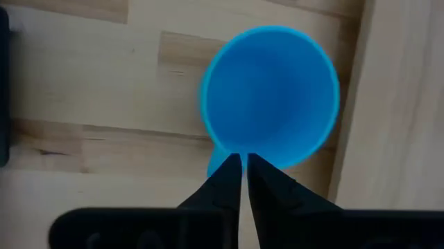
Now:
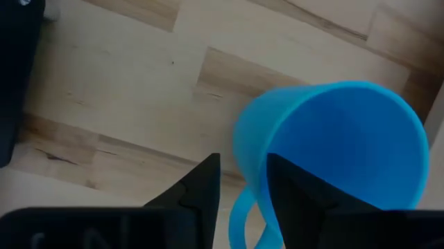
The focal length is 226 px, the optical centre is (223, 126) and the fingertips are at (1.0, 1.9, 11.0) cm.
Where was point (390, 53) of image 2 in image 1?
[320, 8]
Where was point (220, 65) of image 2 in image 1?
[175, 45]
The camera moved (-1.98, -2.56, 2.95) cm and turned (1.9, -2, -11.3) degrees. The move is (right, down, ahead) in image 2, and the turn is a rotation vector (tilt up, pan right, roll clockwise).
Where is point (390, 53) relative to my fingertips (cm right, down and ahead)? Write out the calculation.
In image 1: (320, 8)
Lens distortion: small
Corrected for the turn = (320, 8) rotated by (-1.9, 2, 11.3) degrees = (349, 37)
Shift in x = 349 - 390 = -41 px
Pixels from centre = 349 - 223 = 126 px
Depth = (focal length * move right - pixels from centre * move ahead) / shift = (226 * (-1.98) - 126 * 2.95) / (-41) = (-447.48 - 371.7) / (-41) = -819.18 / (-41) = 20.0 cm
Right of the camera: about 15.0 cm
Down from the camera: about -6.6 cm
Offset = (right, down, depth) - fingertips = (15.0, -6.6, 20.0) - (1.0, 1.9, 11.0) = (14.0, -8.5, 9.0) cm
If I closed now, would that point be between the fingertips? no
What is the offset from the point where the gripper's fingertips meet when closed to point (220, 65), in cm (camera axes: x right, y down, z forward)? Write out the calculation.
In image 1: (175, 45)
Lens distortion: small
Corrected for the turn = (175, 45) rotated by (-1.9, 2, 11.3) degrees = (199, 47)
Shift in x = 199 - 220 = -21 px
Pixels from centre = 199 - 223 = -24 px
Depth = (focal length * move right - pixels from centre * move ahead) / shift = (226 * (-1.98) - (-24) * 2.95) / (-21) = (-447.48 - (-70.8)) / (-21) = -376.68 / (-21) = 17.9 cm
Right of the camera = (x - centre x) * depth / focal length = (220 - 223) * 17.9 / 226 = -0.2 cm
Down from the camera = (y - centre y) * depth / focal length = (65 - 126) * 17.9 / 226 = -4.8 cm
Offset = (right, down, depth) - fingertips = (-0.2, -4.8, 17.9) - (1.0, 1.9, 11.0) = (-1.2, -6.7, 6.9) cm
If I closed now, would that point be between the fingertips? no
